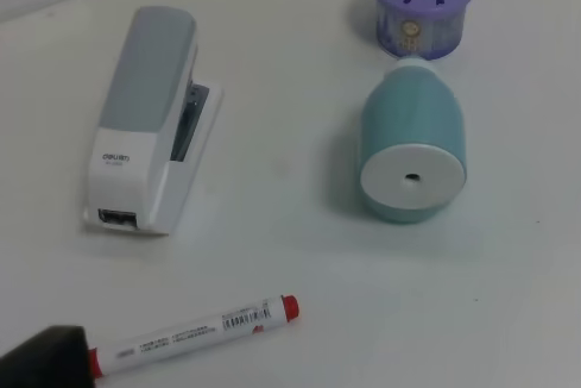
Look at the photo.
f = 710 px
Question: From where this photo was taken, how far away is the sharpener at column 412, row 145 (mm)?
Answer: Maybe 382 mm.

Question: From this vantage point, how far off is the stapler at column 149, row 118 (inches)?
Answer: Estimated at 16.5 in.

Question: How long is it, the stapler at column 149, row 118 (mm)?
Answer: 141 mm or so.

